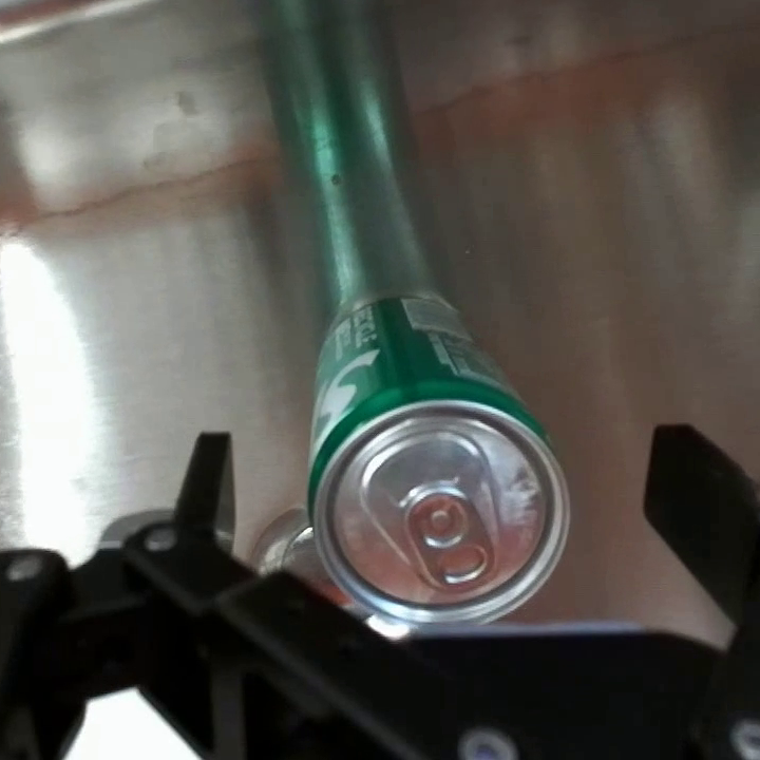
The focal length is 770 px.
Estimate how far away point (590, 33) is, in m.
0.219
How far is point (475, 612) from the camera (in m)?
0.169
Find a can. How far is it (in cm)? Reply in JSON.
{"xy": [436, 487], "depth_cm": 16.2}
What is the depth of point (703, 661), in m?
0.091
